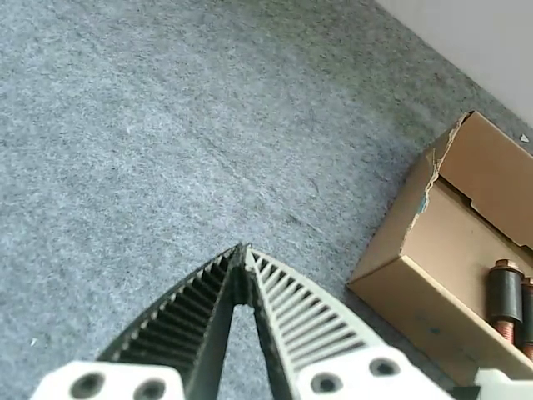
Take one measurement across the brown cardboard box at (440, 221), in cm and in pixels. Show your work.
True size ≈ 15.3 cm
Opposite edges: (440, 137), (440, 366)
Size in pixels = 366 − 137 = 229 px
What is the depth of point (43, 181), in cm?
19.3
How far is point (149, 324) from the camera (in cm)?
9.1
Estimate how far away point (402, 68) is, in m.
0.365
